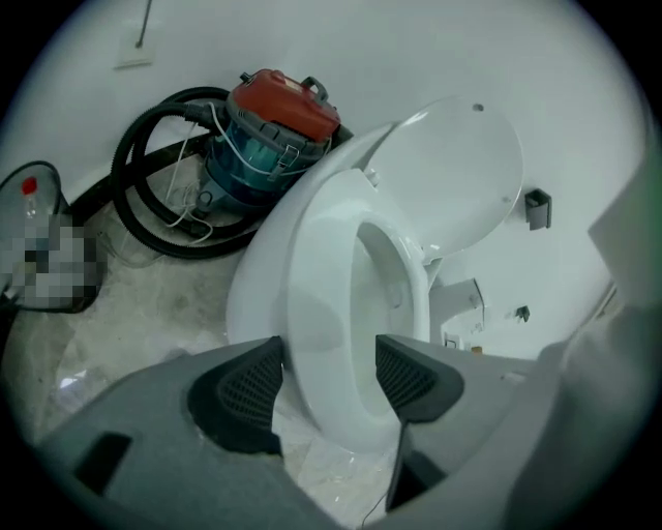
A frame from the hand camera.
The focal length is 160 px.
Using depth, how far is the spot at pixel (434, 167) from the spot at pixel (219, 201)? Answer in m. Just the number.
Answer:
0.599
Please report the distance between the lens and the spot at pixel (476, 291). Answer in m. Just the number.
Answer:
0.608
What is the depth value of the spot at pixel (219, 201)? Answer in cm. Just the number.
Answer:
41.2
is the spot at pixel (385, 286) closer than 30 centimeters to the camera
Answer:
No
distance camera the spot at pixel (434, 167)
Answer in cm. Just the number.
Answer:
28.2
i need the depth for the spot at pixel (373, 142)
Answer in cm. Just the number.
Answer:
26.4
